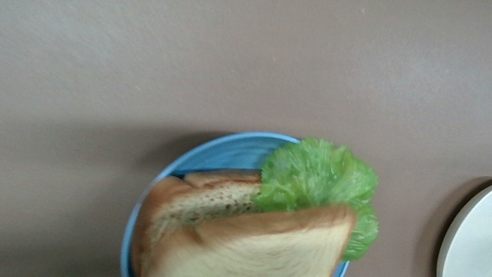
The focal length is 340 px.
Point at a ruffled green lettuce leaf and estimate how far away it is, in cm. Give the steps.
Position in the image: (320, 181)
Edge pixels: (267, 157), (378, 224)
Apparent size = √((378 − 267)² + (224 − 157)²) = 130 px
Actual size ≈ 11.1 cm
Distance = focal length × actual size ÷ apparent size = 340 × 11.1 ÷ 130 = 29.0 cm
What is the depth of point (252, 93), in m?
0.274
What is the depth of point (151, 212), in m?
0.229
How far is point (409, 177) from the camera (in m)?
0.367
